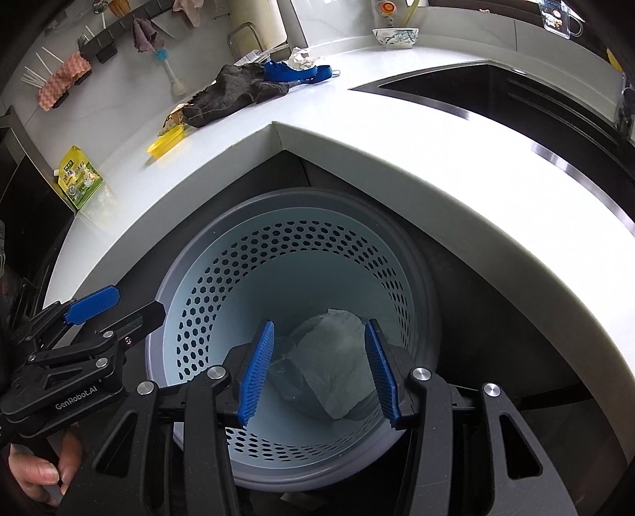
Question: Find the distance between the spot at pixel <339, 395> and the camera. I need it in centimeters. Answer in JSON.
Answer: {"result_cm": 35.3}

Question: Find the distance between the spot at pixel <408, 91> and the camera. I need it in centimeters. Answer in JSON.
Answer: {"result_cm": 23.1}

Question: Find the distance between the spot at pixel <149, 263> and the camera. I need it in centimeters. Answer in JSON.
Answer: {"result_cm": 22.4}

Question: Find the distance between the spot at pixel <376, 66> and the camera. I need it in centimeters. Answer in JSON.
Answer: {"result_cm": 28.0}

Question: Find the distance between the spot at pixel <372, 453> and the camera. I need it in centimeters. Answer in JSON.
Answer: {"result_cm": 10.8}

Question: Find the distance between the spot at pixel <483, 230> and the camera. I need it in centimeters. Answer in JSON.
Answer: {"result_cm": 9.3}

